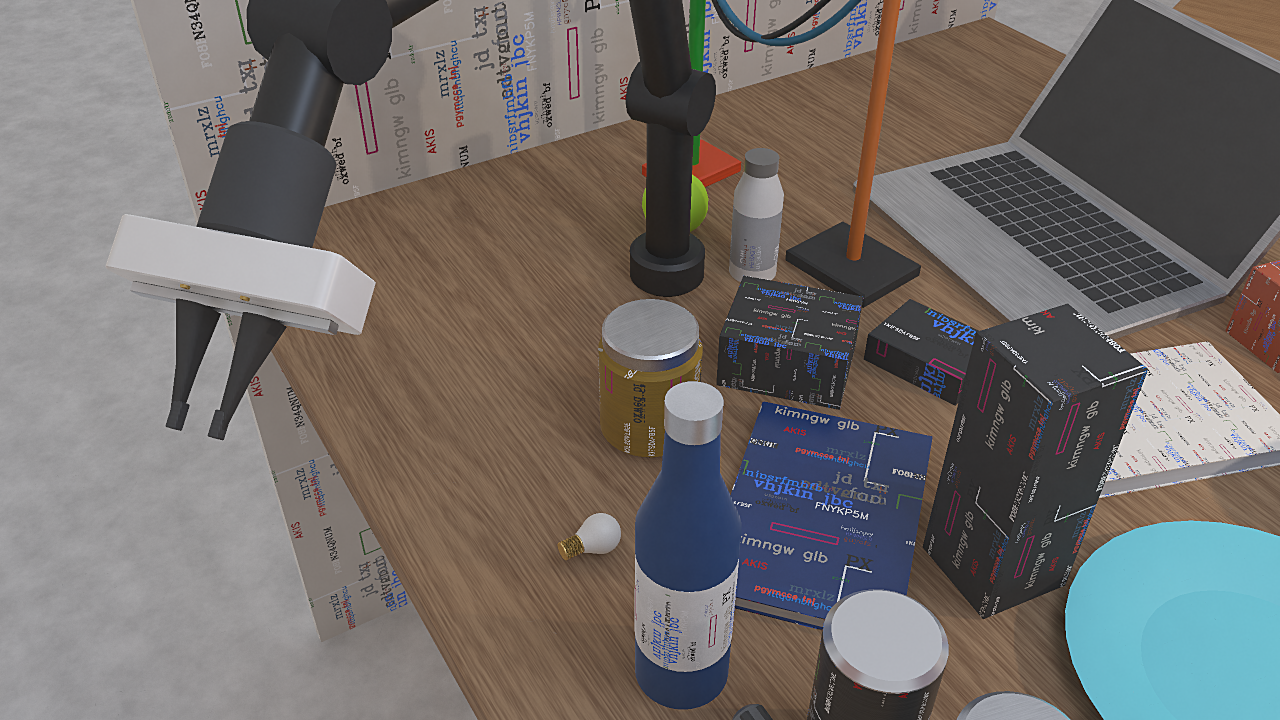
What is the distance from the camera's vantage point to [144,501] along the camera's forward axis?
66.93 inches

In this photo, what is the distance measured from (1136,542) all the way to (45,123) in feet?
8.491

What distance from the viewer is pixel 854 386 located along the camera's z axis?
935mm

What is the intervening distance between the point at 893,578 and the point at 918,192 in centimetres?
50.9

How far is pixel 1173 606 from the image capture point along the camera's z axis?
0.758m

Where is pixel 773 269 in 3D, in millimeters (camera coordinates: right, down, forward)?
(123, -84, 1044)

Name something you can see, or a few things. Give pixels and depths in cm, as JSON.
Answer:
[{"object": "bulb", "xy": [592, 537], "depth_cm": 77.8}, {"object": "laptop", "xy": [1112, 180], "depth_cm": 112.3}]

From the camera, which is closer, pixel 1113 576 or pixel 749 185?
pixel 1113 576

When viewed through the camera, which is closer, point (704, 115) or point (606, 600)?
point (606, 600)

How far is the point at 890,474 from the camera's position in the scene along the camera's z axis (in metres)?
0.840

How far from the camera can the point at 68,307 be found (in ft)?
6.783

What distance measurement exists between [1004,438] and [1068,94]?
639 millimetres

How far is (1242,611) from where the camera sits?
2.478ft

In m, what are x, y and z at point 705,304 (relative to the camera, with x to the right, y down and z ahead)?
(0.059, -0.050, 1.020)

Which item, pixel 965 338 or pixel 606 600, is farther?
pixel 965 338

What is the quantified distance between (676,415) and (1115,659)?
0.361 meters

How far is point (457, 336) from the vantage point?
3.226 ft

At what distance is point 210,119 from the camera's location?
1.031 m
